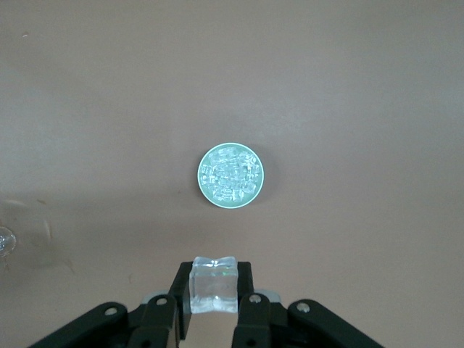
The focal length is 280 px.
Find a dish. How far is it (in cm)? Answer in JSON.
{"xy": [203, 174], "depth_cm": 57.2}
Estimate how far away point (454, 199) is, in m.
0.63
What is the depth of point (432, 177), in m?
0.63
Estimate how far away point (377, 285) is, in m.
0.65
